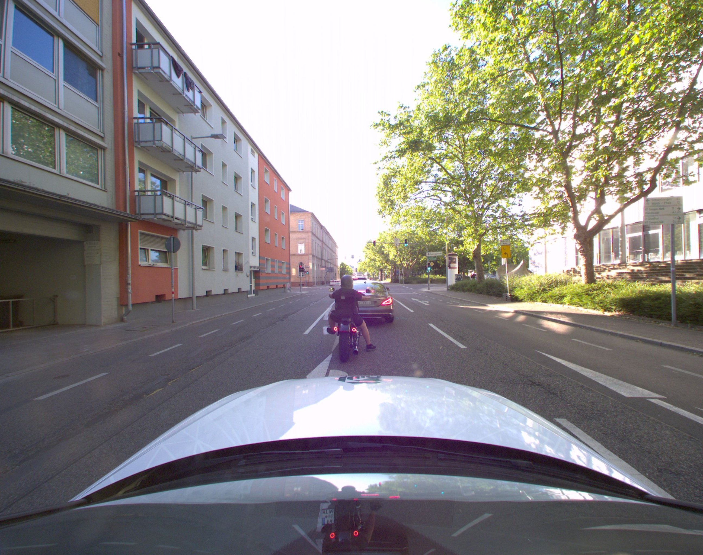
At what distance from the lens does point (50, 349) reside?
6186 millimetres

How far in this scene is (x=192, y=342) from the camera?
679cm

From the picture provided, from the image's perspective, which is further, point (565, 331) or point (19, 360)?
point (565, 331)

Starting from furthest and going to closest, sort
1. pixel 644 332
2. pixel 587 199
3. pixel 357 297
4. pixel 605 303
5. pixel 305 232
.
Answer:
pixel 305 232, pixel 587 199, pixel 605 303, pixel 644 332, pixel 357 297

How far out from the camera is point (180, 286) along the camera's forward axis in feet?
41.1

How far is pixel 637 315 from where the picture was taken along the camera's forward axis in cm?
839

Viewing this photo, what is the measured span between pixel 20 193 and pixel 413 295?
67.5 ft

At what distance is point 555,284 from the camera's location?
12788mm

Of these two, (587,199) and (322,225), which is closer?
(587,199)

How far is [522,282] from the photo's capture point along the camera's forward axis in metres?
14.5

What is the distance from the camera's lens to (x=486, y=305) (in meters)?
13.9

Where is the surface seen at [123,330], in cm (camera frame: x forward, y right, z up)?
(832, -737, -172)

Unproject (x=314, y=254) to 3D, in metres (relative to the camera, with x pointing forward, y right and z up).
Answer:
(51.84, -8.23, 4.27)

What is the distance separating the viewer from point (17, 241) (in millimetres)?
9080

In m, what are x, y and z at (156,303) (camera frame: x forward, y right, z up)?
(11.21, -8.53, -1.15)

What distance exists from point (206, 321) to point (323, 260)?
167 feet

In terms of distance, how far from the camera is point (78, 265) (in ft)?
29.8

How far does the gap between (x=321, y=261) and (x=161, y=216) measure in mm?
50026

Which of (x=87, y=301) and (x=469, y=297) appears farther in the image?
(x=469, y=297)

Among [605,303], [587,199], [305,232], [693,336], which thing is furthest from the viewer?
[305,232]

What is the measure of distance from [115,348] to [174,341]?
1.18 m

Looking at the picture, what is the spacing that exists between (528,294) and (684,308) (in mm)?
6369

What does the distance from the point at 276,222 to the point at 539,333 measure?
24719mm
